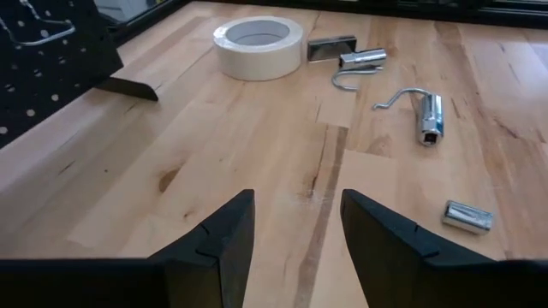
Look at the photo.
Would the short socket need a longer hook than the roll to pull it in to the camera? no
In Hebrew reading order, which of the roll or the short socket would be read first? the short socket
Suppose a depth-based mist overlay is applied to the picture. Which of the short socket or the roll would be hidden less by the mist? the short socket
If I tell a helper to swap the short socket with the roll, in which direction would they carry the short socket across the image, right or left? left
